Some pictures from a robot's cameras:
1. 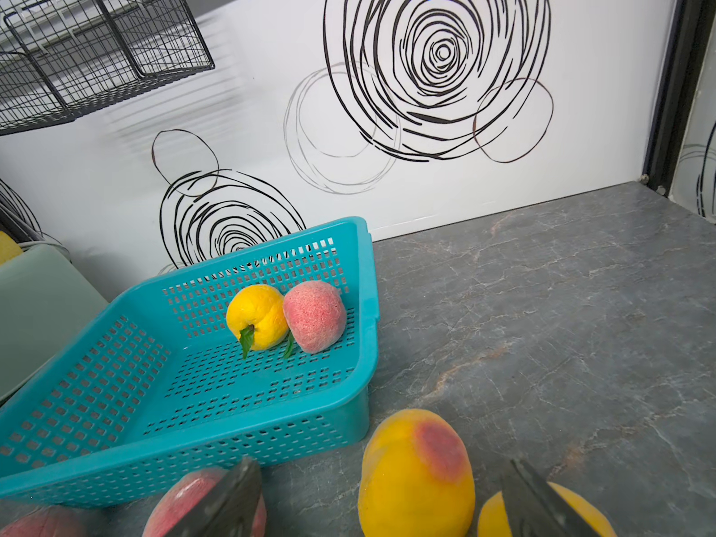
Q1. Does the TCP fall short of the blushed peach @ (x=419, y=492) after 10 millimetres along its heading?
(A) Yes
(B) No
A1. A

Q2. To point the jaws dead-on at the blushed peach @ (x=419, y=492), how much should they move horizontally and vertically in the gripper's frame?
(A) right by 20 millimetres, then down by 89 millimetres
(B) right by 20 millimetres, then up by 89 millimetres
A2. A

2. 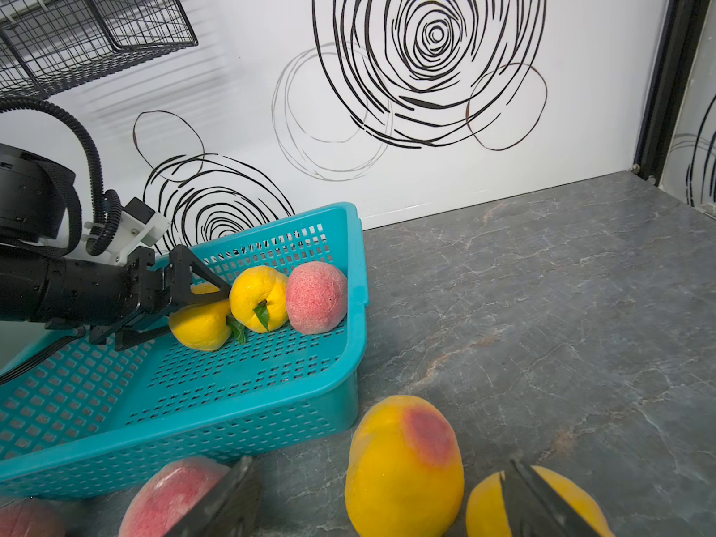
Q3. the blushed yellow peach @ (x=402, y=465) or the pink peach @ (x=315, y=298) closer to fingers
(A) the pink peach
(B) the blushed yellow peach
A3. B

